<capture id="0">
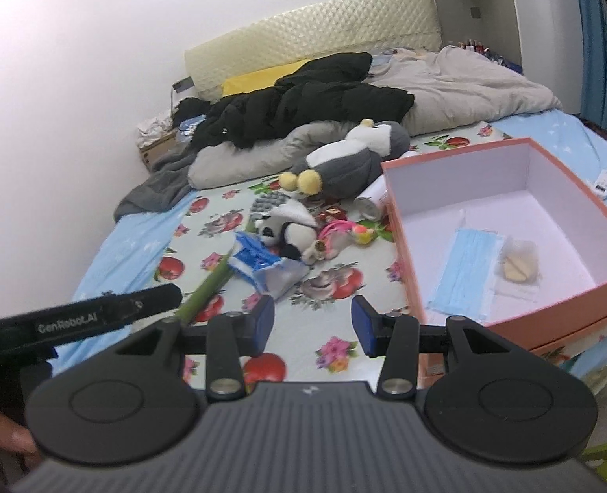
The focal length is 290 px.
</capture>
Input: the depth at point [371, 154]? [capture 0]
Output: Somewhere near 593 mm.
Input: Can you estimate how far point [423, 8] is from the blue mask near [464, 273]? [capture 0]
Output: About 2010 mm apart.
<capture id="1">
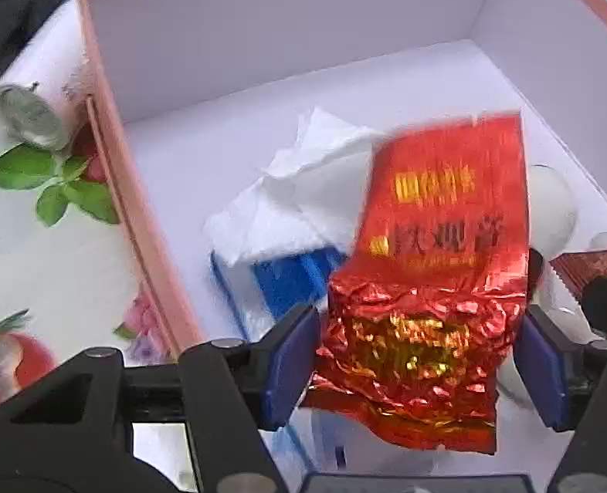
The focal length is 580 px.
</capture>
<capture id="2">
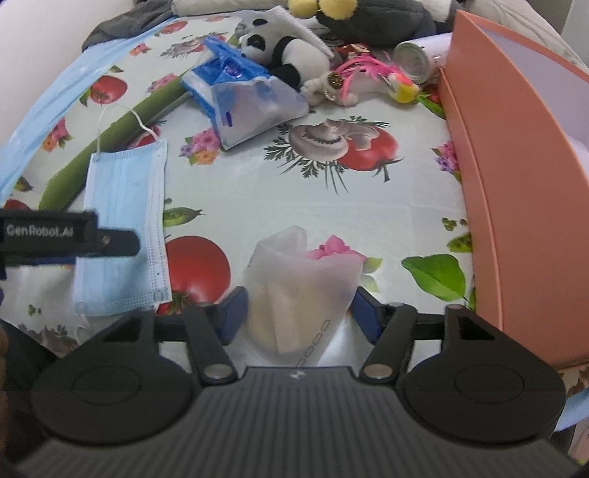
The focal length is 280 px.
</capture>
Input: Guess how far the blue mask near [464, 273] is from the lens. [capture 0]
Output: The camera is 386 mm from the blue mask near [464, 273].
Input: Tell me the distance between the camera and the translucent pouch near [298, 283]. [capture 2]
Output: Close to 150 mm.
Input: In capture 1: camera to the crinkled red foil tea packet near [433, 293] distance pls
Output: Looks like 140 mm.
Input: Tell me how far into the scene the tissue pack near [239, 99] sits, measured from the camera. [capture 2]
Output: Somewhere near 216 mm.
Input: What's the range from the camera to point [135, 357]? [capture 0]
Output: I'd estimate 66 mm.
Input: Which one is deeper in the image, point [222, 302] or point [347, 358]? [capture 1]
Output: Point [222, 302], I'd say.
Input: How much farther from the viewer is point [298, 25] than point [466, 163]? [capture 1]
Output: Around 194 mm, I think.
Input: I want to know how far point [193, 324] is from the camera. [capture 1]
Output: It's about 175 mm away.
